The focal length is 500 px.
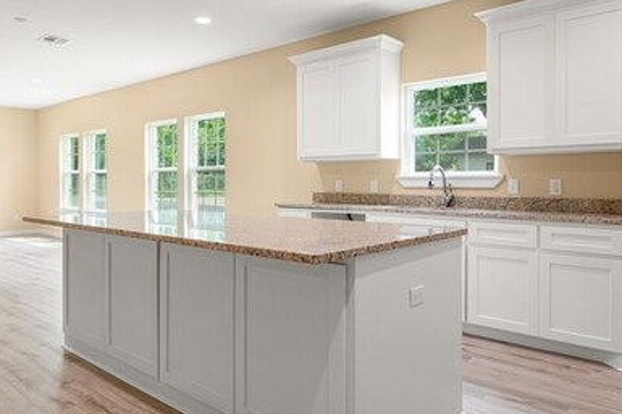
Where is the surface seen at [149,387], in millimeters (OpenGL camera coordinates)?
(-884, -978, -2699)

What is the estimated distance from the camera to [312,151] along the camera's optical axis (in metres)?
4.99

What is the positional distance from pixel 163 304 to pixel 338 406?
1093mm

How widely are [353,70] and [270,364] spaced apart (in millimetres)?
3252

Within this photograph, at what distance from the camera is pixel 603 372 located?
10.4 ft

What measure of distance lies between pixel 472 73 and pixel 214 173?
3.62 metres

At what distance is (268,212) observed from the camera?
19.4ft

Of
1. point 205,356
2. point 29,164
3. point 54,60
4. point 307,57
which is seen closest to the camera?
point 205,356

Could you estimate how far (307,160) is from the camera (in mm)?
5177

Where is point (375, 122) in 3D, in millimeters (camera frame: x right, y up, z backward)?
(562, 758, -4498)

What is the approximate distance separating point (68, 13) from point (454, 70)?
348cm

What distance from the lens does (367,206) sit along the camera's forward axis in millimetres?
4619

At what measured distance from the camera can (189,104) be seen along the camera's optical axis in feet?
22.2

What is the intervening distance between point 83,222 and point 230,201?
3.59 m

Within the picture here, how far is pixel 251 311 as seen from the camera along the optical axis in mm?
2093

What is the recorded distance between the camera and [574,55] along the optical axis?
137 inches

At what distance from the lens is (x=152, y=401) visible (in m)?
2.61

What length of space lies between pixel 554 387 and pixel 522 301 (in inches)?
28.2

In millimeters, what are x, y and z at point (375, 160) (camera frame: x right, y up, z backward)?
(614, 453, -4932)

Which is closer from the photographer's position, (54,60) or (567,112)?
(567,112)

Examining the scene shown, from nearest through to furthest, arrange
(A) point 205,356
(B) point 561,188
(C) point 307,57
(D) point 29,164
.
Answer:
(A) point 205,356 → (B) point 561,188 → (C) point 307,57 → (D) point 29,164

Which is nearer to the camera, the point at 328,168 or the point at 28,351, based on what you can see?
the point at 28,351
